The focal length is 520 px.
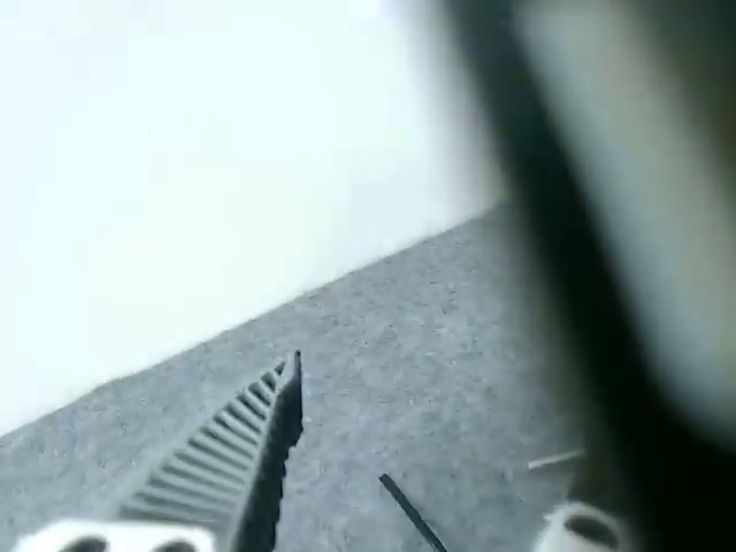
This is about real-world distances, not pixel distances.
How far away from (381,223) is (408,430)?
151 millimetres

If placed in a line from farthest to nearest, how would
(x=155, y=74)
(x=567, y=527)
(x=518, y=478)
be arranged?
1. (x=155, y=74)
2. (x=518, y=478)
3. (x=567, y=527)

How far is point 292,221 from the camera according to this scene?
1.240ft

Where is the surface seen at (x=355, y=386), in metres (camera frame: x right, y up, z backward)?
(0.000, -0.069, -0.306)

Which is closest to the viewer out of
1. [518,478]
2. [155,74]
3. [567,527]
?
[567,527]

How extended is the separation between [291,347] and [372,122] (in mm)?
171

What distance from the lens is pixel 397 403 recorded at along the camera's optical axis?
0.957 feet

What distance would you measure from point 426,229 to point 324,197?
7.8 cm

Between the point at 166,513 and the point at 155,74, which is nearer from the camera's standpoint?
the point at 166,513

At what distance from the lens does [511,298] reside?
31.4 cm

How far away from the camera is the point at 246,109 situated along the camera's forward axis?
0.35 meters

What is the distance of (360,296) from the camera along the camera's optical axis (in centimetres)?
34.6

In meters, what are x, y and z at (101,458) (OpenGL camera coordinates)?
(-0.157, -0.117, -0.325)

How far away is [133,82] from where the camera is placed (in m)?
0.32

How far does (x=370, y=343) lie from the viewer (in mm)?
321

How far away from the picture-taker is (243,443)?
0.09 m

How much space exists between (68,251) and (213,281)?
92 millimetres

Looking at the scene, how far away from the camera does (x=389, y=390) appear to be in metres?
0.30

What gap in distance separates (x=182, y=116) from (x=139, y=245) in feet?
0.29

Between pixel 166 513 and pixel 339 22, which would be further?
pixel 339 22

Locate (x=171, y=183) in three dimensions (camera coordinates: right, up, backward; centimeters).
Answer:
(-12.0, 5.6, -34.4)

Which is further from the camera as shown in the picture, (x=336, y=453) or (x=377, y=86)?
(x=377, y=86)

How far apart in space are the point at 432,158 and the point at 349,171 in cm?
6.4
